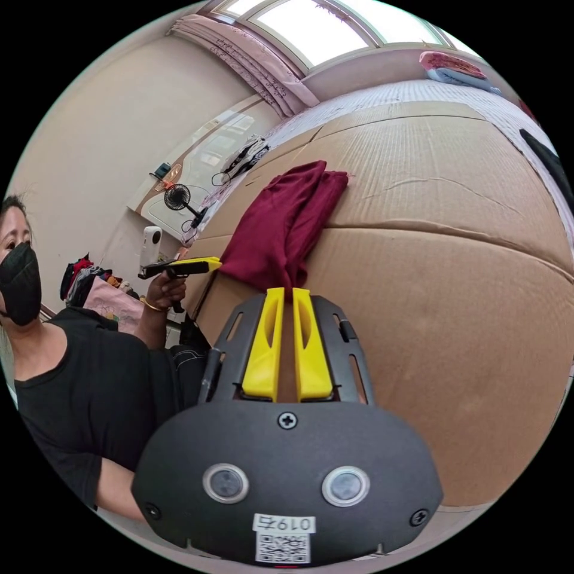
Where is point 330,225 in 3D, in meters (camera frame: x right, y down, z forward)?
(0.089, -0.135, 0.316)

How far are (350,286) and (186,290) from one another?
0.735 m

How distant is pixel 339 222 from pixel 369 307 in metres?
0.186

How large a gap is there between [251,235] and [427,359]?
1.545ft

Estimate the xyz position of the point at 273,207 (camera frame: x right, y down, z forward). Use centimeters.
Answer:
(-3.7, -23.9, 44.1)

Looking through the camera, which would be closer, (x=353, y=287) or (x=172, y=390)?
(x=353, y=287)

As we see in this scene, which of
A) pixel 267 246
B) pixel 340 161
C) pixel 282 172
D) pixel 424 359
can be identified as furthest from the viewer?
pixel 282 172

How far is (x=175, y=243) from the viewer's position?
5.744ft

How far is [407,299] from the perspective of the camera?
179mm

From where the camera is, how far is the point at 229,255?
20.32 inches

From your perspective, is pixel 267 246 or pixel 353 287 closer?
pixel 353 287

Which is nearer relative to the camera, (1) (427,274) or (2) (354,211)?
(1) (427,274)

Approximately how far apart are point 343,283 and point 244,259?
0.883 feet

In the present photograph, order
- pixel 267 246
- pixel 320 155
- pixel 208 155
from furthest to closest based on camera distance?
pixel 208 155 > pixel 320 155 > pixel 267 246

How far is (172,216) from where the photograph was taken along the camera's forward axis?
5.106 ft

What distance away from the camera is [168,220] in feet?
5.069

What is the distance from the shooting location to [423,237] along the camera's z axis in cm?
19.0

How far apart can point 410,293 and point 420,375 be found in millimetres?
100

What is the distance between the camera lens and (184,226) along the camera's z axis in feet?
5.233

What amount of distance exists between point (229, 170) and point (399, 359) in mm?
2072

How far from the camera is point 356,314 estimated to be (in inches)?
8.46

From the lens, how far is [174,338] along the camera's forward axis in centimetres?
147.6

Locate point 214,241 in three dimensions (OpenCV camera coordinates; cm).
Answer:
(-34.9, -24.1, 74.5)
